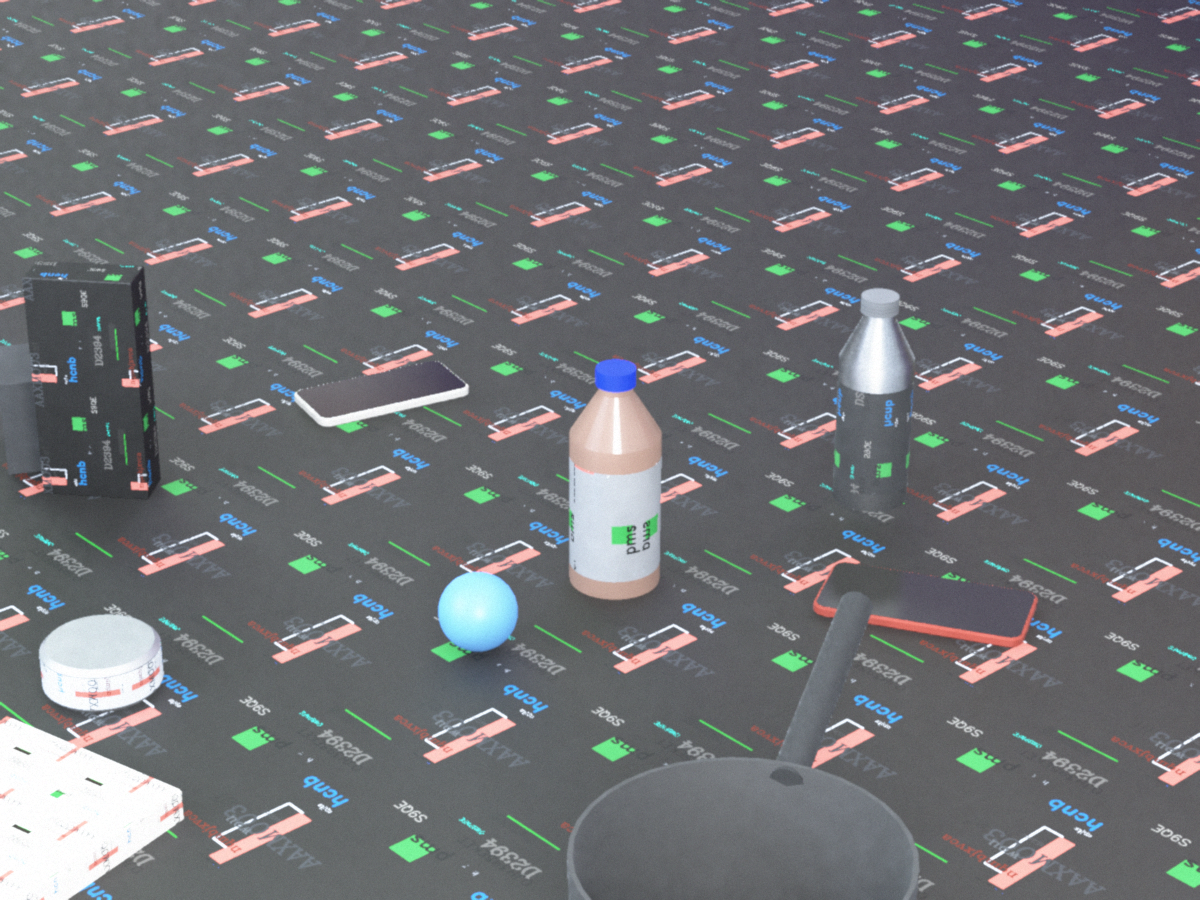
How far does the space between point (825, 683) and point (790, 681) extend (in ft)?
0.815

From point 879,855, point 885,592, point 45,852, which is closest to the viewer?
point 879,855

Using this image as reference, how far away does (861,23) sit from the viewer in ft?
10.826

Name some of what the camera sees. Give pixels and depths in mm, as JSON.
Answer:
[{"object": "can", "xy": [101, 663], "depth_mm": 1824}, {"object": "bottle", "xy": [874, 409], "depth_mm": 2068}]

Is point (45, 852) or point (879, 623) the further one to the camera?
point (879, 623)

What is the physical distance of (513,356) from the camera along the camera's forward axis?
2.379 meters

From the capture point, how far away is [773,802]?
158.0cm

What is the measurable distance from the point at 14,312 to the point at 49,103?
61.3 centimetres

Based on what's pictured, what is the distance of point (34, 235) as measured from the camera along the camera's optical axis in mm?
2641

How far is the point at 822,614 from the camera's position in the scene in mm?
1955

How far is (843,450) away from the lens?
2098 mm

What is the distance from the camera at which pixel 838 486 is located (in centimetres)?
211.7

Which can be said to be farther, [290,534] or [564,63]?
[564,63]

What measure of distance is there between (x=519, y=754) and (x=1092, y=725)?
0.401 m

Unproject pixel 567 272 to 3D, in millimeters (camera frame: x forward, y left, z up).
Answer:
(2559, 32, 174)

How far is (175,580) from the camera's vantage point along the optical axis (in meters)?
2.002

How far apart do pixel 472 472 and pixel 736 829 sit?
643 millimetres

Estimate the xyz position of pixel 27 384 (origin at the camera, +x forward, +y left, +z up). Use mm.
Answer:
(2129, 467, 53)
